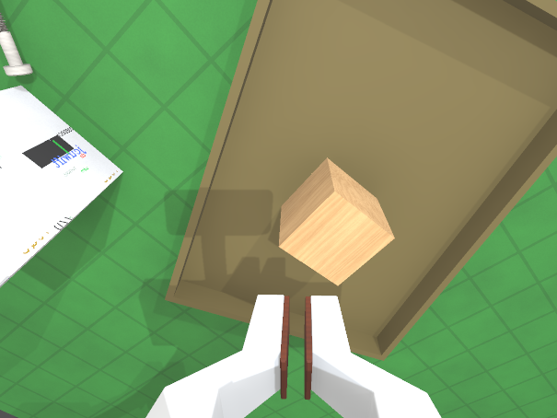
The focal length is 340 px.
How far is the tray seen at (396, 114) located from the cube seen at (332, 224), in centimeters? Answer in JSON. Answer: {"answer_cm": 7.4}
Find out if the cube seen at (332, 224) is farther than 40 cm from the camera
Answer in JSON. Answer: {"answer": false}
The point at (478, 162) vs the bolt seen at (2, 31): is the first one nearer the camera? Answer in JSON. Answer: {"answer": false}
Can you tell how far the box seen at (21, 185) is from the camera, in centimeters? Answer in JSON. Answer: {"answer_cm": 15.7}
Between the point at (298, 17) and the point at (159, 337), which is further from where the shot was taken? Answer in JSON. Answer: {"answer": "point at (159, 337)"}
